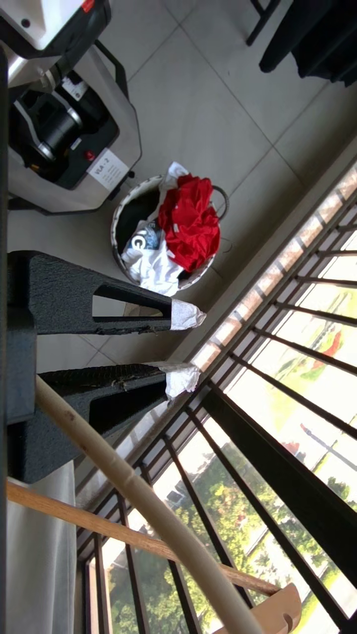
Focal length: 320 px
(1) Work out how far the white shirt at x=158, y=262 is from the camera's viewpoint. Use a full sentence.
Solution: The white shirt at x=158, y=262 appears at a camera distance of 102.7 centimetres.
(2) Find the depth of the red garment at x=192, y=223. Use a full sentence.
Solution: The distance from the camera to the red garment at x=192, y=223 is 96.3 centimetres.
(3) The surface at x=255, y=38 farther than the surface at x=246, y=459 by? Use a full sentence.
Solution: The depth of the surface at x=255, y=38 exceeds that of the surface at x=246, y=459 by 50.0 centimetres.
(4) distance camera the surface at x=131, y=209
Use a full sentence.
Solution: Along the camera's viewing axis, the surface at x=131, y=209 is 102.5 centimetres out.
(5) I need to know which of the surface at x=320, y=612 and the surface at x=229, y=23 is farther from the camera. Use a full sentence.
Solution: Of the surface at x=320, y=612 and the surface at x=229, y=23, the one farther from the camera is the surface at x=229, y=23.
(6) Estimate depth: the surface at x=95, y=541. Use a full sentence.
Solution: The depth at the surface at x=95, y=541 is 108.7 centimetres.
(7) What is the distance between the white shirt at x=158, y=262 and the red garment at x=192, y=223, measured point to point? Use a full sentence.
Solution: The estimated distance from the red garment at x=192, y=223 to the white shirt at x=158, y=262 is 16.4 centimetres.
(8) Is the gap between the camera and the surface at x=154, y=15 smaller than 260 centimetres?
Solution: yes
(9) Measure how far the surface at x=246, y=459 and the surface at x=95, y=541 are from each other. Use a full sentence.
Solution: The surface at x=246, y=459 and the surface at x=95, y=541 sit about 65.1 centimetres from each other.
